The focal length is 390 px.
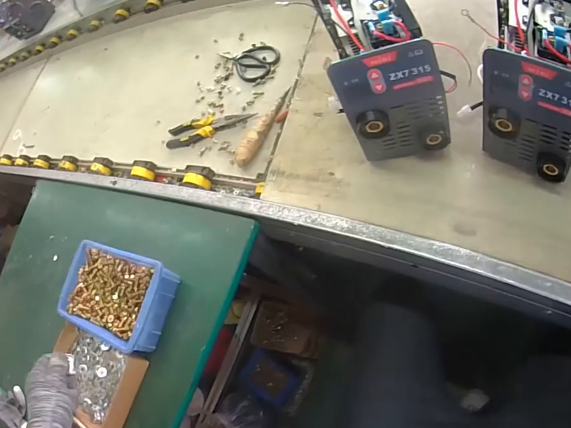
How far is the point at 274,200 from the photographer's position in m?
0.54

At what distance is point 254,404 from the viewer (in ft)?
3.41

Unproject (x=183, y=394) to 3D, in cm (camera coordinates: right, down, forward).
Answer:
(-12.8, 24.1, 47.0)

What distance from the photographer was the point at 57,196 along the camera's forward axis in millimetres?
756

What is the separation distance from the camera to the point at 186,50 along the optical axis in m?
0.89

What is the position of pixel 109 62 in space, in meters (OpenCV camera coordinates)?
(-0.503, -0.488, 1.058)

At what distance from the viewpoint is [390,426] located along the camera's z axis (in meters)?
0.52

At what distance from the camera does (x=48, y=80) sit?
123.7 centimetres

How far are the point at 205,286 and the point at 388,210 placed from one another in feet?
0.89

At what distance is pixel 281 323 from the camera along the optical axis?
1134mm

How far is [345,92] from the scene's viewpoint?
1.301 ft

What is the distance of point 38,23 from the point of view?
130.5cm

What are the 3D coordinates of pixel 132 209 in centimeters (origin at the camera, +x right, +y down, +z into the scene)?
(-26.8, -1.2, 65.8)

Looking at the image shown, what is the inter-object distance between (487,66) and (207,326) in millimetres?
458

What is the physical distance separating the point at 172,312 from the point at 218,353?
0.76 metres
